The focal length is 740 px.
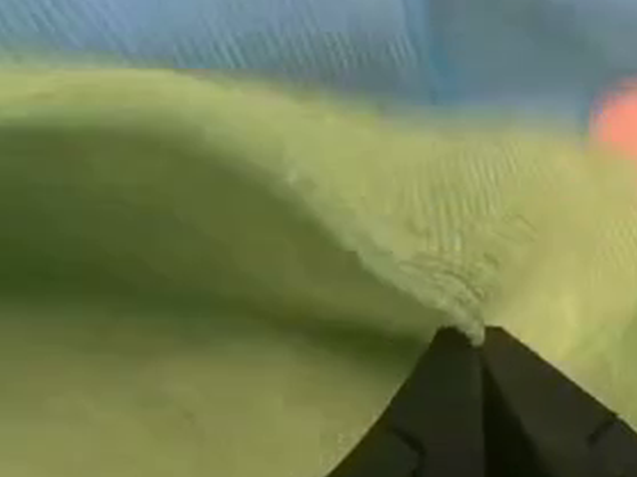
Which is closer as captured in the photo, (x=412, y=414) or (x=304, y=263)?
(x=412, y=414)

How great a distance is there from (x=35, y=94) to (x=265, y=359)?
0.063 m

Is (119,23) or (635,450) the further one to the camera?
(119,23)

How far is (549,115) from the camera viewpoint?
0.166 meters

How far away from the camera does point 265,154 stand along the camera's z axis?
0.116 m

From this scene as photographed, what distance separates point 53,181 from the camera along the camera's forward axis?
0.119 metres

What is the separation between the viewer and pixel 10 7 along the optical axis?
121 millimetres

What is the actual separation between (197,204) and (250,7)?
0.127 ft

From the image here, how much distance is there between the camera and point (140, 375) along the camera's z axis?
0.464 ft

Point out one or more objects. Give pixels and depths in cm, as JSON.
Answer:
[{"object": "green towel", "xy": [74, 270], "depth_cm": 13.3}]

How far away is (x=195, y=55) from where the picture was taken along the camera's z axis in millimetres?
134

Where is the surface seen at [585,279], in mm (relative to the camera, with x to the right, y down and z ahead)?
(56, 9, 150)

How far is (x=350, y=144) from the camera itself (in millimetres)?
123

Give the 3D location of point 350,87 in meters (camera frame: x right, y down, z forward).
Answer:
(0.007, -0.030, 0.146)

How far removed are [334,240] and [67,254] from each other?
46mm

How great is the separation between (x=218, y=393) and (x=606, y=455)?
0.091 metres

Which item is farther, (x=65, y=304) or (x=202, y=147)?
(x=65, y=304)

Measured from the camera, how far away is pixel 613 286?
15.8 centimetres
